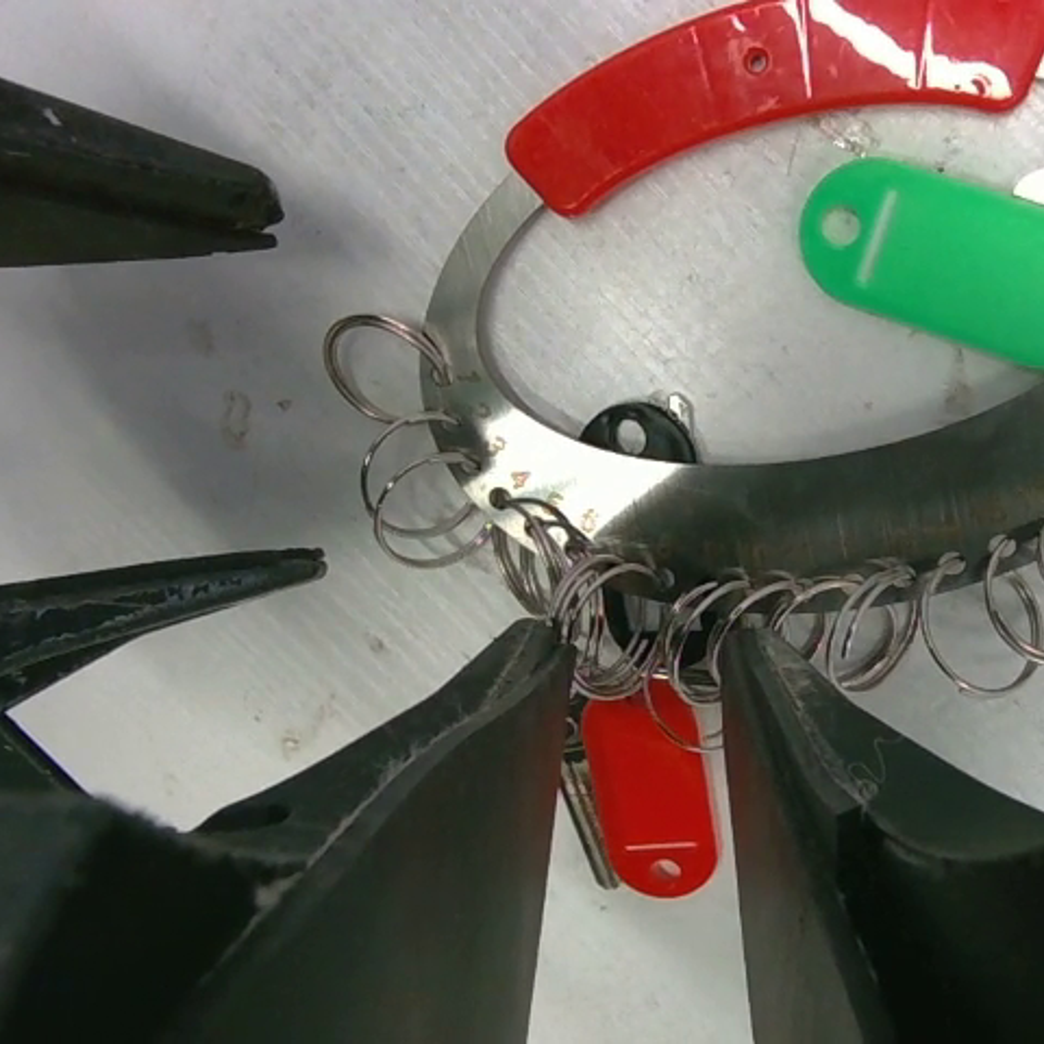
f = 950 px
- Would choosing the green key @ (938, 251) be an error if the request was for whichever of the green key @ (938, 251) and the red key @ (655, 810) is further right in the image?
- no
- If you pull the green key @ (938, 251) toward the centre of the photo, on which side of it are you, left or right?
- left
